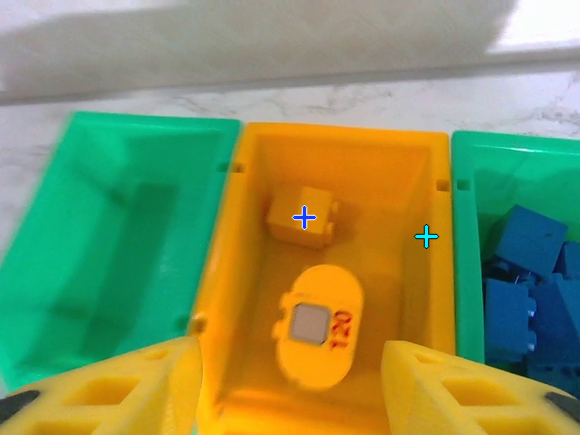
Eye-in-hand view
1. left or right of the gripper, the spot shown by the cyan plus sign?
right
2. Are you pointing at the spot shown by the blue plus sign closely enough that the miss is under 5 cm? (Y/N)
Y
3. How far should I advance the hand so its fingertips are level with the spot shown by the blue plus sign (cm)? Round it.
15 cm
